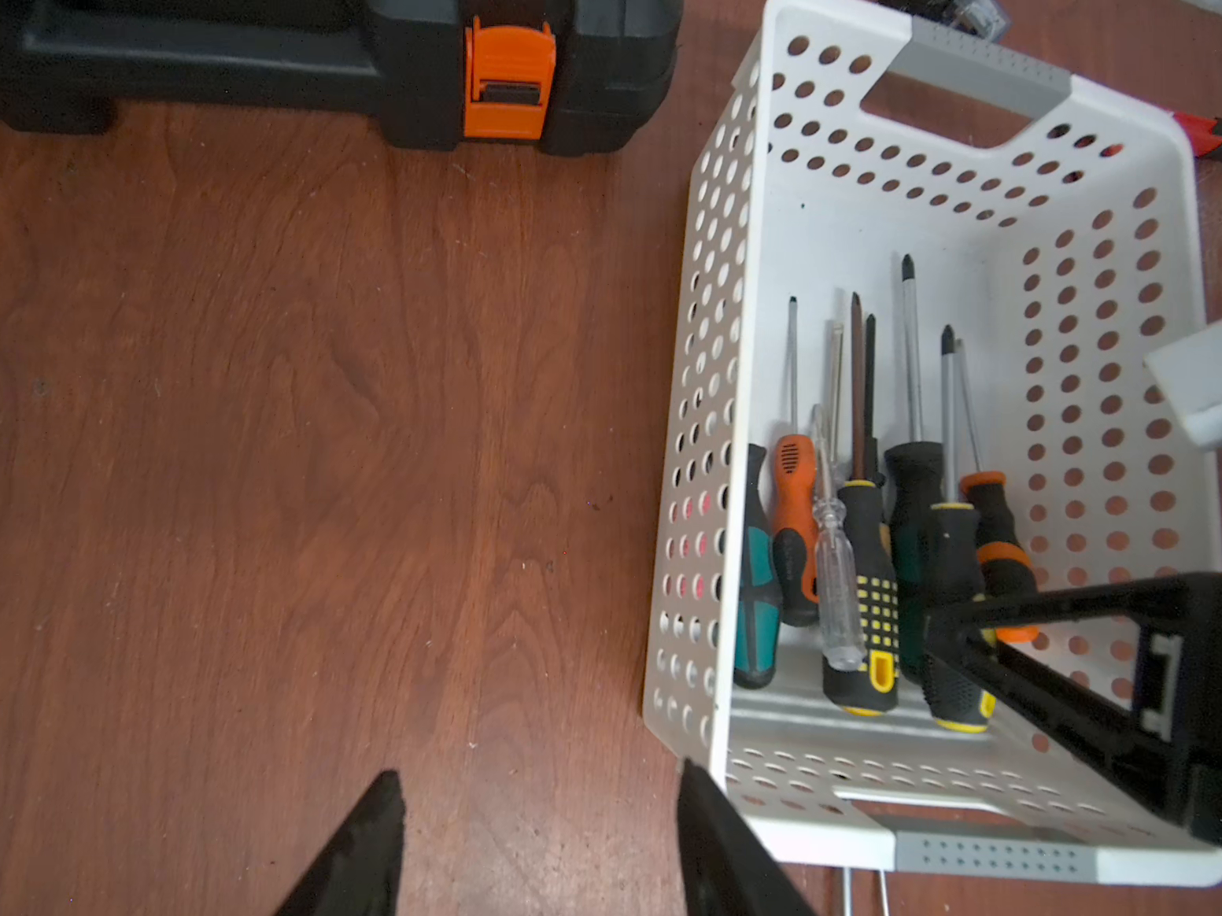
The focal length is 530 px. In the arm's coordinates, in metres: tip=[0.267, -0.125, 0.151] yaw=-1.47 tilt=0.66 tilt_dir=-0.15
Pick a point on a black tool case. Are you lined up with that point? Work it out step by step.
Black tool case: at (40, 60)
Going straight down, the gripper lands at: (479, 671)
Error right in the picture ≈ -0.161 m
Error up in the picture ≈ 0.207 m
Picture right, in the arm's axes = (cos(yaw), sin(yaw)) = (cos(-1.47), sin(-1.47)) = (0.101, -0.995)
Picture up, in the arm's axes = (-sin(yaw), cos(yaw)) = (0.995, 0.101)
Move = error right × picture right + error up × picture up = -0.161 × (0.101, -0.995) + 0.207 × (0.995, 0.101) = (0.190, 0.181) m
Target = tip + move = (0.267, -0.125) + (0.190, 0.181) = (0.457, 0.056) m
Distance to move = √(0.190² + 0.181²) = 0.262 m
Lined up (within 0.02 m)? 0.262 ≥ 0.02, so no
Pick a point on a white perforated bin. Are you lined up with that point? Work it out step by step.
White perforated bin: at (1047, 230)
Going straight down, the gripper lands at: (479, 671)
Error right in the picture ≈ 0.295 m
Error up in the picture ≈ 0.206 m
Picture right, in the arm's axes = (cos(yaw), sin(yaw)) = (cos(-1.47), sin(-1.47)) = (0.101, -0.995)
Picture up, in the arm's axes = (-sin(yaw), cos(yaw)) = (0.995, 0.101)
Move = error right × picture right + error up × picture up = 0.295 × (0.101, -0.995) + 0.206 × (0.995, 0.101) = (0.235, -0.273) m
Target = tip + move = (0.267, -0.125) + (0.235, -0.273) = (0.502, -0.398) m
Distance to move = √(0.235² + (-0.273)²) = 0.360 m
Lined up (within 0.02 m)? 0.360 ≥ 0.02, so no
